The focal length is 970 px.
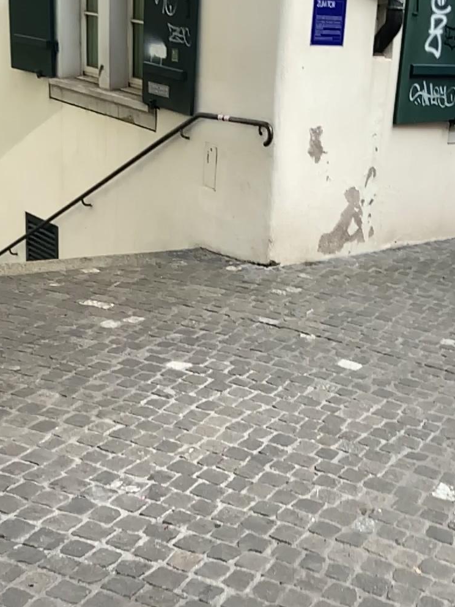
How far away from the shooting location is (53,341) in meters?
4.64

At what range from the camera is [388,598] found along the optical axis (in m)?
2.71

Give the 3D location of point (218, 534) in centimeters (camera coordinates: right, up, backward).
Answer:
(-3, -72, -301)

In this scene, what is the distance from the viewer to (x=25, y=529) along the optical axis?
296 cm

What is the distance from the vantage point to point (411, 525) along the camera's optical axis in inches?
124

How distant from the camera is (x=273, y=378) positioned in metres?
4.27

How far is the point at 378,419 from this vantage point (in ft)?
13.0

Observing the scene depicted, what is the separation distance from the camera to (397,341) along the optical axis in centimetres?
484

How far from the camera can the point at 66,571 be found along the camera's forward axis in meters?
2.75

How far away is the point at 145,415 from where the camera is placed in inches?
151
